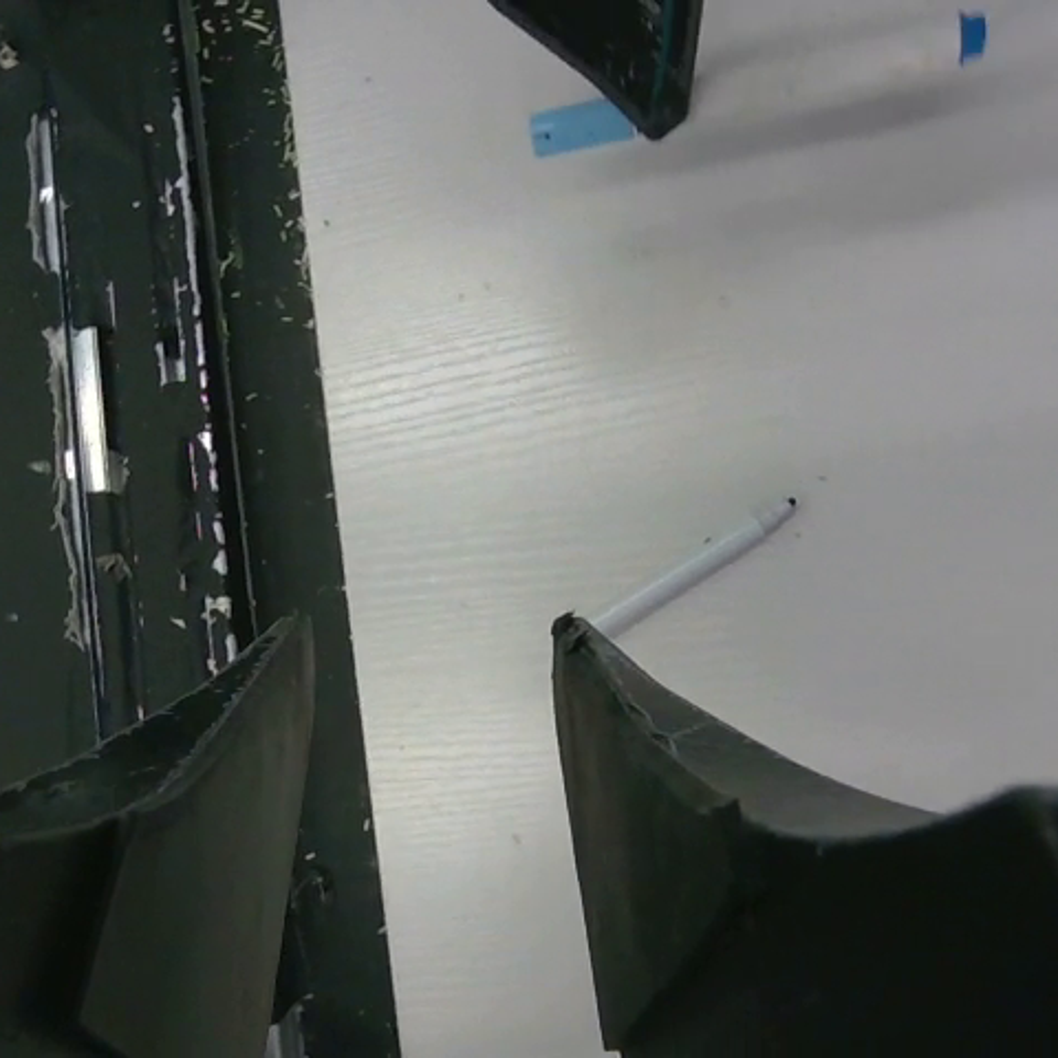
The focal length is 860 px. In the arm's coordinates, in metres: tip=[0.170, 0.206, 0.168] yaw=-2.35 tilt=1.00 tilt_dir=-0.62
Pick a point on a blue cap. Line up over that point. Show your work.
Blue cap: pixel (968, 45)
Spot straight below the gripper: (541, 618)
Error right in the picture ≈ 0.123 m
Error up in the picture ≈ 0.151 m
Picture right, in the arm's axes = (cos(yaw), sin(yaw)) = (cos(-2.35), sin(-2.35)) = (-0.703, -0.711)
Picture up, in the arm's axes = (-sin(yaw), cos(yaw)) = (0.711, -0.703)
Move = error right × picture right + error up × picture up = 0.123 × (-0.703, -0.711) + 0.151 × (0.711, -0.703) = (0.021, -0.194) m
New position = tip + move = (0.170, 0.206) + (0.021, -0.194) = (0.191, 0.012) m
Distance to move = √(0.021² + (-0.194)²) = 0.195 m
Lined up already (within 0.02 m)? 0.195 ≥ 0.02, so no
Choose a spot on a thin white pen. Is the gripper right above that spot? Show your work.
Thin white pen: pixel (763, 523)
Spot straight below the gripper: (541, 618)
Error right in the picture ≈ 0.075 m
Error up in the picture ≈ 0.032 m
Picture right, in the arm's axes = (cos(yaw), sin(yaw)) = (cos(-2.35), sin(-2.35)) = (-0.703, -0.711)
Picture up, in the arm's axes = (-sin(yaw), cos(yaw)) = (0.711, -0.703)
Move = error right × picture right + error up × picture up = 0.075 × (-0.703, -0.711) + 0.032 × (0.711, -0.703) = (-0.030, -0.076) m
New position = tip + move = (0.170, 0.206) + (-0.030, -0.076) = (0.140, 0.130) m
Distance to move = √((-0.030)² + (-0.076)²) = 0.082 m
Lined up (within 0.02 m)? 0.082 ≥ 0.02, so no
